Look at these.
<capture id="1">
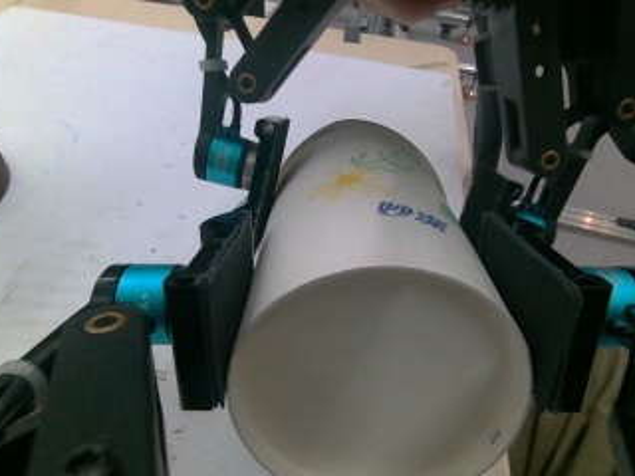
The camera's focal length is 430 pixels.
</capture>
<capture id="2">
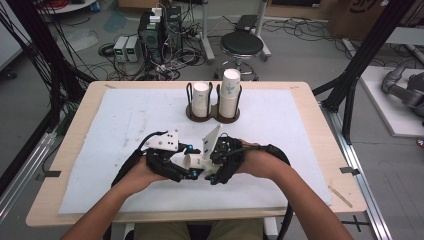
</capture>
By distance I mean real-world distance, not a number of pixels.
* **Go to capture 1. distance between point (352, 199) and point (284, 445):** 1.9 in
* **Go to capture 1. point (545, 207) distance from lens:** 4.9 in
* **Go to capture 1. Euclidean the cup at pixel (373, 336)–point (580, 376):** 1.4 in
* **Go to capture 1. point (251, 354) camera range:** 3.0 in
